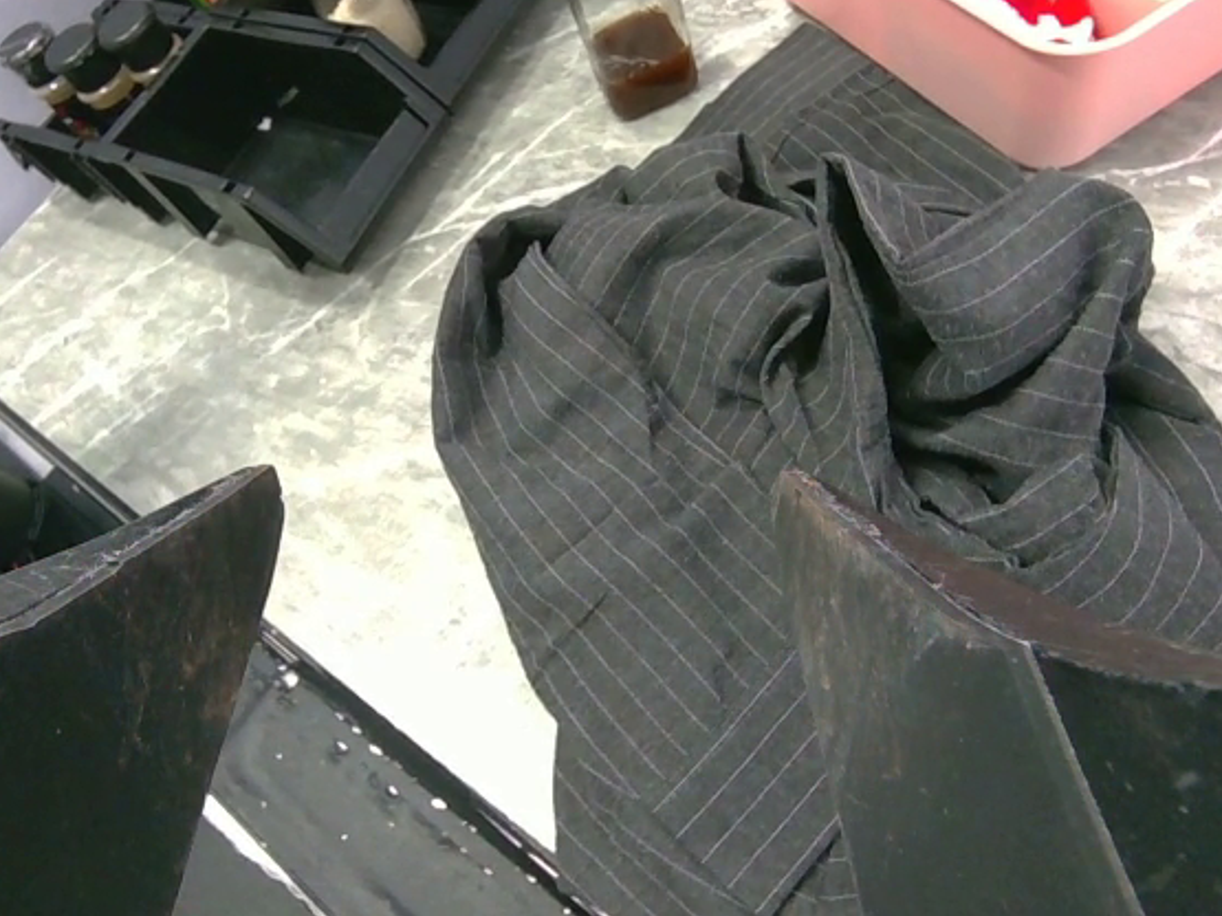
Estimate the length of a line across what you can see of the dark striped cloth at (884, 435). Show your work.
True span ≈ 26.8 cm
Endpoints: (523, 662), (1150, 269)
Span in pixels = √((1150 − 523)² + (662 − 269)²) = 740 px
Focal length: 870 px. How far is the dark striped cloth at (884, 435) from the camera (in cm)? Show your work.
Distance = focal length × true span / span in pixels = 870 × 26.8 / 740 = 31.5 cm
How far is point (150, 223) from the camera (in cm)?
61.4
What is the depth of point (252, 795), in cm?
38.1
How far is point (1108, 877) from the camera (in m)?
0.062
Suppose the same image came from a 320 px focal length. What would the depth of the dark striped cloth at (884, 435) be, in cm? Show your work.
Distance = focal length × true span / span in pixels = 320 × 26.8 / 740 = 11.6 cm
